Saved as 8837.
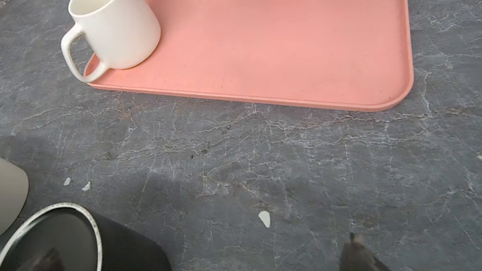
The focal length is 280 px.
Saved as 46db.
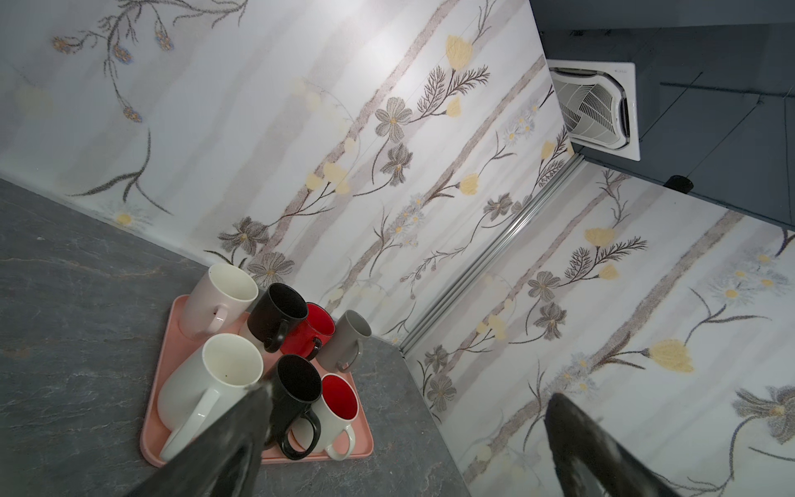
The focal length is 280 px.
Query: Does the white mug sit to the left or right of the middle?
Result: left
